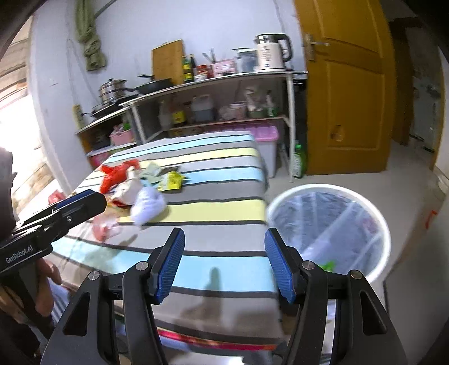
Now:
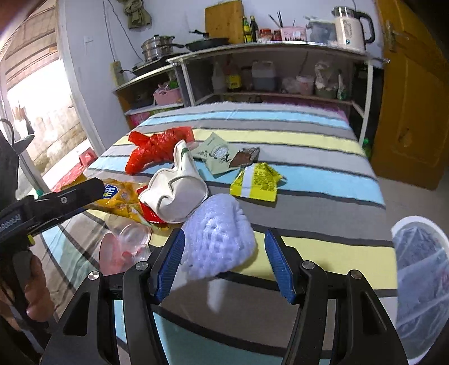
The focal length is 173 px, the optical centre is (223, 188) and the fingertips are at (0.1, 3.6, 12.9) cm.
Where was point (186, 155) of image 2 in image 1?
[136, 177]
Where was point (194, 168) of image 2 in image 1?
[141, 183]
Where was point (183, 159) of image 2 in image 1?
[134, 180]
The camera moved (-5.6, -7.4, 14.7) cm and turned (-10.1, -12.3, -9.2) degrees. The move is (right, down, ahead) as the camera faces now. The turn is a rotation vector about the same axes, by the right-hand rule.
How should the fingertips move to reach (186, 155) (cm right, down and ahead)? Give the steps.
Same point in image 1: (136, 177)
Lens distortion: too large to triangulate
Depth by eye: about 15.3 cm
Right of the camera = (x - centre x) * depth / focal length = (186 - 223) * 15.3 / 173 = -3.3 cm
Down from the camera = (y - centre y) * depth / focal length = (155 - 188) * 15.3 / 173 = -2.9 cm
From the fingertips = (right, down, depth) - fingertips = (-3.3, -2.9, 15.3) - (0.1, 3.6, 12.9) = (-3.4, -6.5, 2.4) cm
Is that point where the fingertips would close? no
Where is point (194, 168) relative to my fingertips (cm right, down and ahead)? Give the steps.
Same point in image 1: (141, 183)
Lens distortion: too large to triangulate
Depth by eye: about 14.3 cm
Right of the camera = (x - centre x) * depth / focal length = (194 - 223) * 14.3 / 173 = -2.4 cm
Down from the camera = (y - centre y) * depth / focal length = (168 - 188) * 14.3 / 173 = -1.7 cm
From the fingertips = (right, down, depth) - fingertips = (-2.4, -1.7, 14.3) - (0.1, 3.6, 12.9) = (-2.5, -5.3, 1.4) cm
Is that point where the fingertips would close? no
